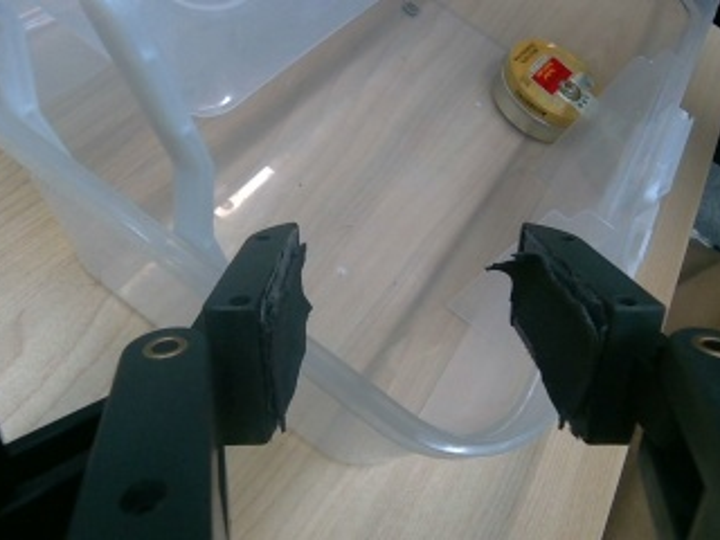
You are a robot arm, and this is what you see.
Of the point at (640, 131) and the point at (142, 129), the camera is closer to the point at (640, 131).
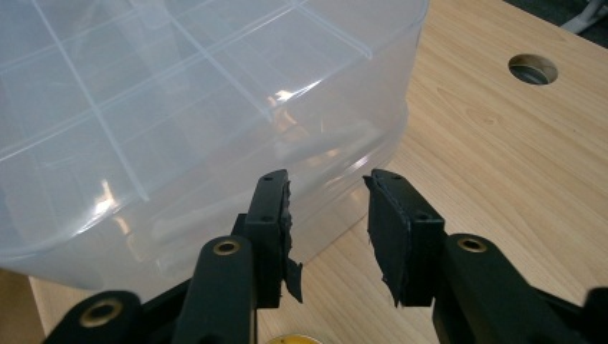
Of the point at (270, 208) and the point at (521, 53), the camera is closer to the point at (270, 208).
